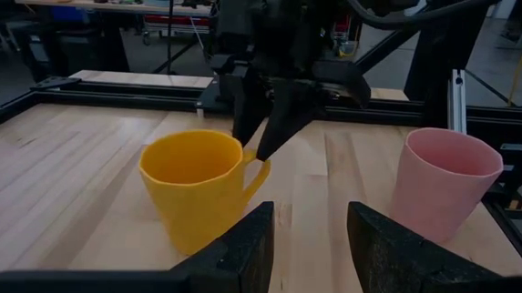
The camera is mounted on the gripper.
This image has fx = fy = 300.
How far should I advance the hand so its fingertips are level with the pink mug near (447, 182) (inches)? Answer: Approx. 5.8 in.
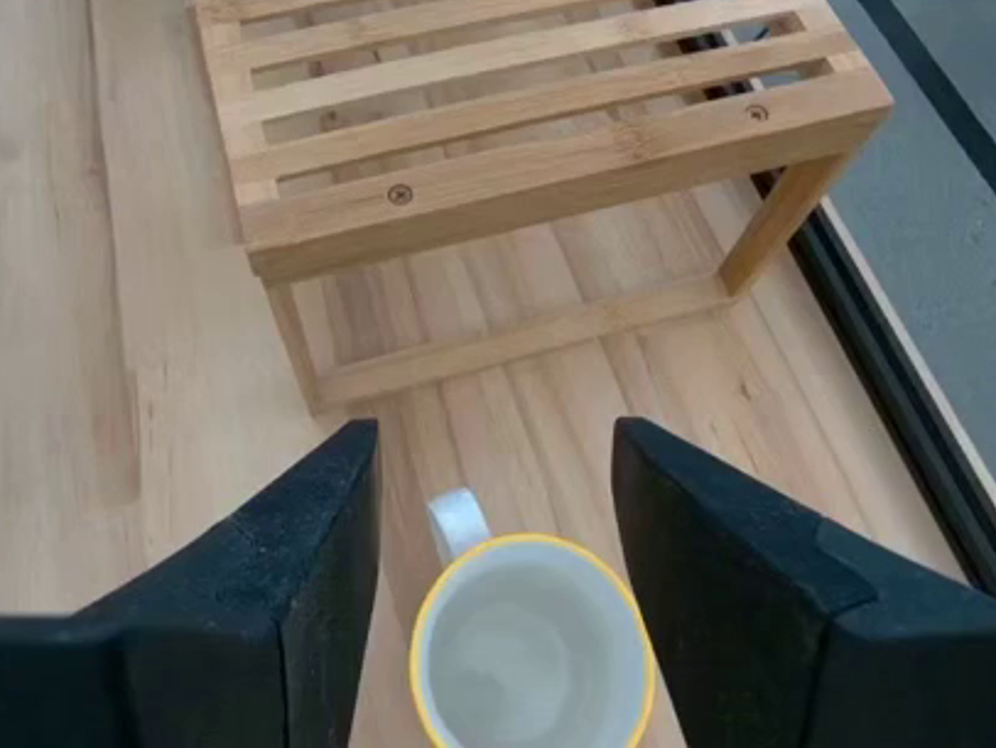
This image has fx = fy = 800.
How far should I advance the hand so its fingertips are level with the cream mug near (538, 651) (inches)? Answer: Approx. 5.6 in.
